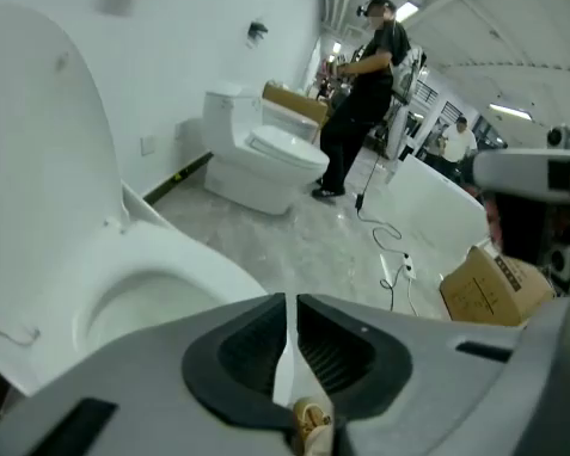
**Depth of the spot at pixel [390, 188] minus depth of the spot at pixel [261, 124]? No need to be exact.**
Approx. 1229 millimetres

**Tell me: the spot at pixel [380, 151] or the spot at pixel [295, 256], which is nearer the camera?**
The spot at pixel [295, 256]

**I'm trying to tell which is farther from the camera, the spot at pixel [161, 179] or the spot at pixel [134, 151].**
The spot at pixel [161, 179]

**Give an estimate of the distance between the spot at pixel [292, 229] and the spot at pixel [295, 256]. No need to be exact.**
Approx. 200 millimetres

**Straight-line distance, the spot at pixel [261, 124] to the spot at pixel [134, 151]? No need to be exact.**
Approx. 764 millimetres

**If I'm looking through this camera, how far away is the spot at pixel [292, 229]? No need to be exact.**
Approx. 1134 millimetres

